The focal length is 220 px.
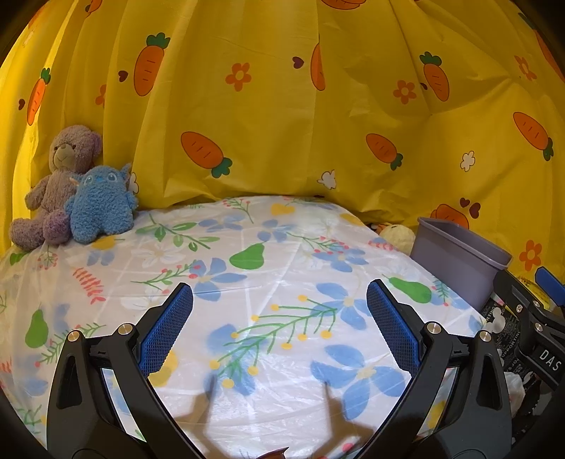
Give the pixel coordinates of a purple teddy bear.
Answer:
(60,183)

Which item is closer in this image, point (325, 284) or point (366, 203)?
point (325, 284)

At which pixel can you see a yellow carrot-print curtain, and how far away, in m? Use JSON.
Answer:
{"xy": [282, 106], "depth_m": 0.457}

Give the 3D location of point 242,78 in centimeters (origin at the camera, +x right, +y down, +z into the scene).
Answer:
(-9.5, -37.8, 45.8)

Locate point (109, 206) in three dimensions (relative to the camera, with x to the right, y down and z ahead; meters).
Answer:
(-0.379, -0.041, 0.370)

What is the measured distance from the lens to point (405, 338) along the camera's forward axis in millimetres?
65

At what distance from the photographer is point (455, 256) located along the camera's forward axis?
0.292 meters

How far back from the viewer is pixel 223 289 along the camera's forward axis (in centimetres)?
29.1

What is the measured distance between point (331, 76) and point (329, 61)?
0.166 feet

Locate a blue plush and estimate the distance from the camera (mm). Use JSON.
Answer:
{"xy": [100, 204], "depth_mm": 355}

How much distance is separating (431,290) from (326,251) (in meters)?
0.218

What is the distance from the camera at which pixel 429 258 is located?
1.147ft

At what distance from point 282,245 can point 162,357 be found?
35.4cm

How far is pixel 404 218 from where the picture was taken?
0.717 meters

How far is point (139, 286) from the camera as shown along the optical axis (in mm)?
267

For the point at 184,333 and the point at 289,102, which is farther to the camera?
the point at 289,102

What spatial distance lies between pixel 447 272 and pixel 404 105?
54.0 cm

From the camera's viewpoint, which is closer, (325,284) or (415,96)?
(325,284)

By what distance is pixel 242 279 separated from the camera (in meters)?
0.319

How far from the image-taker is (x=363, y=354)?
20.0cm
